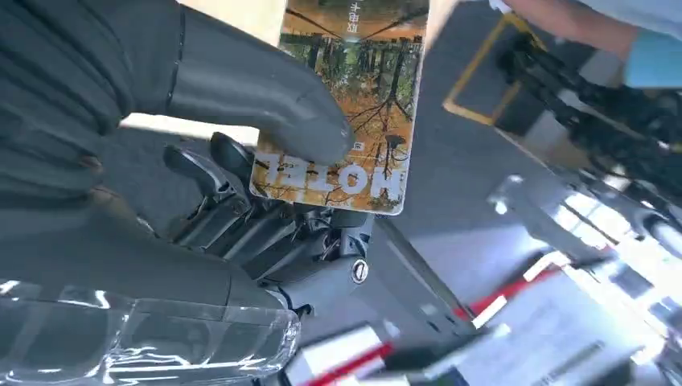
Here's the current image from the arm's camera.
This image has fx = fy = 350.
Compare the depth of the point at (662, 113) and the point at (551, 132). Which is farther? Answer: point at (551, 132)
Quick one: depth of the point at (550, 42) in metres? Leave out the unit. Answer: 1.95
is the point at (610, 40) closer than 0.4 m to the camera Answer: no
